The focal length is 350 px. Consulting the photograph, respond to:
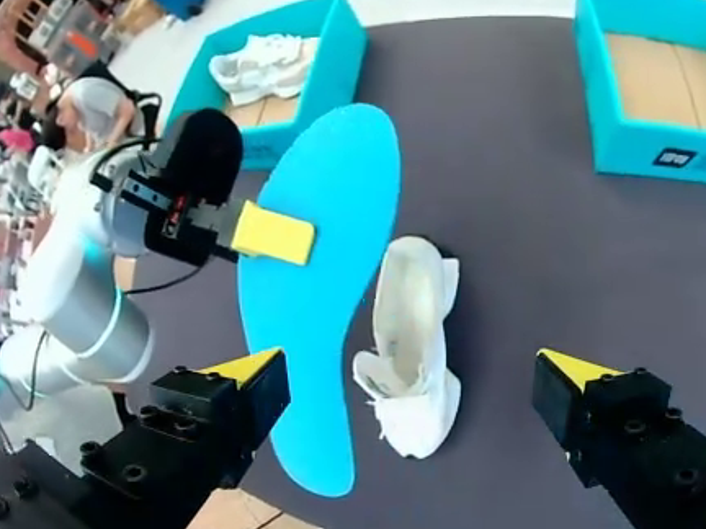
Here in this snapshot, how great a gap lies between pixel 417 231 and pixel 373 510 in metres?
0.456

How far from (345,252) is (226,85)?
2.098ft

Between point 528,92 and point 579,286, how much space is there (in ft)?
1.033

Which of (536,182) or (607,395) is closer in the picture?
(607,395)

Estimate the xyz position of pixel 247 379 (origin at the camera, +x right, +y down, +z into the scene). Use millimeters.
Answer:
(-29, 31, 88)

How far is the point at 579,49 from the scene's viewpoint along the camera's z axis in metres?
0.400

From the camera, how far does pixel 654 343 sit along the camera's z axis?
322mm

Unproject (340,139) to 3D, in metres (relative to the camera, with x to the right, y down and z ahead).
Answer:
(-0.009, -0.072, 0.192)

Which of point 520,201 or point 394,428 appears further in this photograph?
point 520,201

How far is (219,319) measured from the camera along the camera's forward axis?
63.0 cm

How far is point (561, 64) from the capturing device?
423mm

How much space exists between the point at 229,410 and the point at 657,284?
1.656 ft

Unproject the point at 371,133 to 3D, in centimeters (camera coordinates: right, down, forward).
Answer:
(0.9, -7.5, 18.8)

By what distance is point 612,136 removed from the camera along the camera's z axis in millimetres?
301

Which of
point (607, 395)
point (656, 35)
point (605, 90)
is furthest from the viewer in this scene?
point (656, 35)

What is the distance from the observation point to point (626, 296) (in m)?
0.351

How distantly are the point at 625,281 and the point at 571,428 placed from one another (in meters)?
0.408

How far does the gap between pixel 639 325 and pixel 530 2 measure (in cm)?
178.2

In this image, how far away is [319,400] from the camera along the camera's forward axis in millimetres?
179

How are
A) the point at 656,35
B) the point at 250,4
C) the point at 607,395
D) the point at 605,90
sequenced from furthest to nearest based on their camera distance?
the point at 250,4
the point at 656,35
the point at 605,90
the point at 607,395

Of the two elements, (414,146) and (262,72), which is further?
(262,72)

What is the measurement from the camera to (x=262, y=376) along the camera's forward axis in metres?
0.093

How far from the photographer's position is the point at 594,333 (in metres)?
0.365
